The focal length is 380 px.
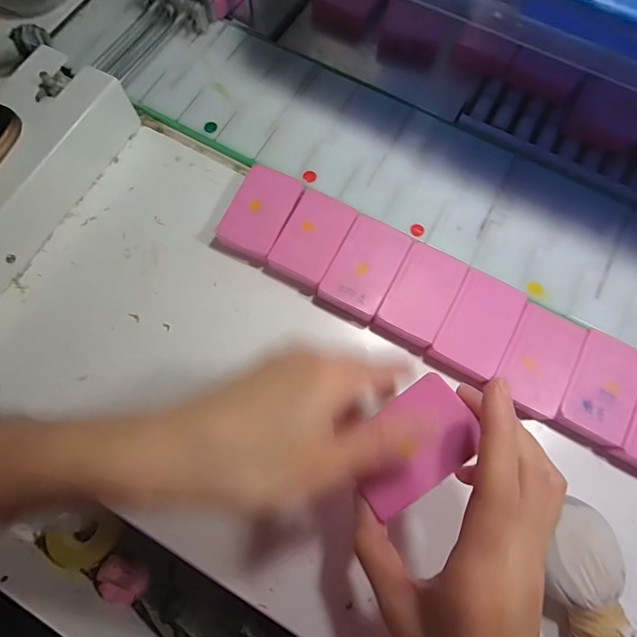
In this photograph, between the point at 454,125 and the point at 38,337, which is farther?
the point at 454,125

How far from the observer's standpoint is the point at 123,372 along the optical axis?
0.889 feet

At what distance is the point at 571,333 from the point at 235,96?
32.6cm

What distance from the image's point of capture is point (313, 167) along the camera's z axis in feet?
1.024

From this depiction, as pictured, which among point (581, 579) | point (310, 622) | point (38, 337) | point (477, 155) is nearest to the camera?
point (581, 579)

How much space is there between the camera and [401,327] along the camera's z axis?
26.6 cm

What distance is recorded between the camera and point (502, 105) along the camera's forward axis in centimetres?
34.3

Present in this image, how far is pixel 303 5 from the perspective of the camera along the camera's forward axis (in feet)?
1.215

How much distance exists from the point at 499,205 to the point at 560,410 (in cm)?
16.0

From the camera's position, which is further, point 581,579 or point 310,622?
point 310,622

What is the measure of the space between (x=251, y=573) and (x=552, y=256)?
306 millimetres

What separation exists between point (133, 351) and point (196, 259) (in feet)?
0.268

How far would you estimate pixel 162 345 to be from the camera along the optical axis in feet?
0.909

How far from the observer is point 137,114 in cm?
32.1

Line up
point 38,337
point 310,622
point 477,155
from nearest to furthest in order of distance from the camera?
1. point 310,622
2. point 38,337
3. point 477,155

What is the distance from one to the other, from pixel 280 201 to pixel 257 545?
237mm

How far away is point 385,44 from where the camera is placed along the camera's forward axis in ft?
1.176

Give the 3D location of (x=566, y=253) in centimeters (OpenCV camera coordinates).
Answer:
(19.0, -5.0, 29.4)

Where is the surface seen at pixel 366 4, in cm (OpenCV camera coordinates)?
(4.4, -28.8, 35.2)

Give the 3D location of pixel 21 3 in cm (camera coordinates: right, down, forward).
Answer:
(-27.7, -29.4, 35.7)

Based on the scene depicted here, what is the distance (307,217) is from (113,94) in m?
0.176

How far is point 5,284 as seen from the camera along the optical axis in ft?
0.932
